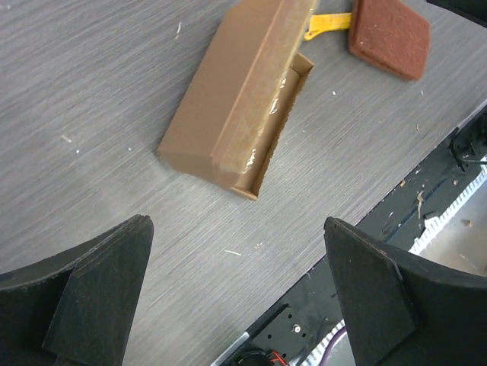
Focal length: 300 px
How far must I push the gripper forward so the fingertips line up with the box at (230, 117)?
0.118 meters.

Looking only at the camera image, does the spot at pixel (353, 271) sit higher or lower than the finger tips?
Lower.

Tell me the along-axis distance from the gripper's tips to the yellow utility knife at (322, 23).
0.369 meters.

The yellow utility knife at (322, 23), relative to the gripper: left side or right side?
Right.

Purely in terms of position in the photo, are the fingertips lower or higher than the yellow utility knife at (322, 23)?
Lower.

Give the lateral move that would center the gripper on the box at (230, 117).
Left by 0.007 meters.

